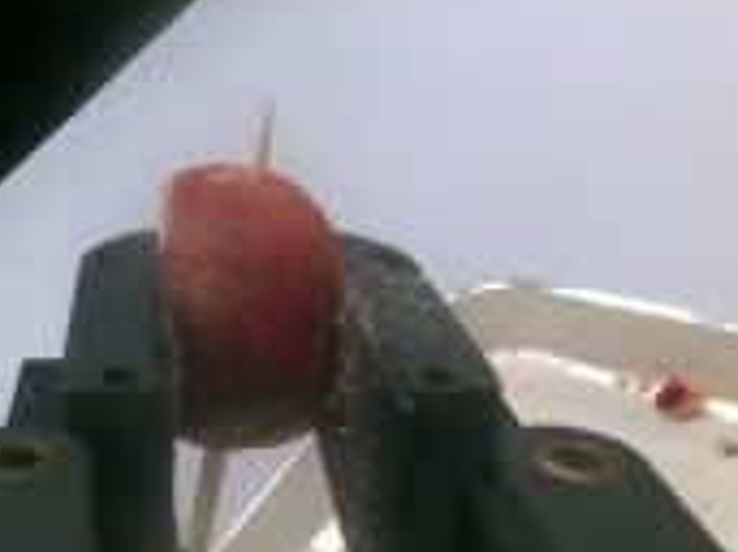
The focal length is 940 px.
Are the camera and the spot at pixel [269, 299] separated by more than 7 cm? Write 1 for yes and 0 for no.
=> 1
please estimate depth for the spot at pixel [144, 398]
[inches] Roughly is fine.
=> 3 in.
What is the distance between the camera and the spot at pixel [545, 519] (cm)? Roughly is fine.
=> 7 cm.
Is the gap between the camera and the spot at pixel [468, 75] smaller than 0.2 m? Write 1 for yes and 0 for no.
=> 0
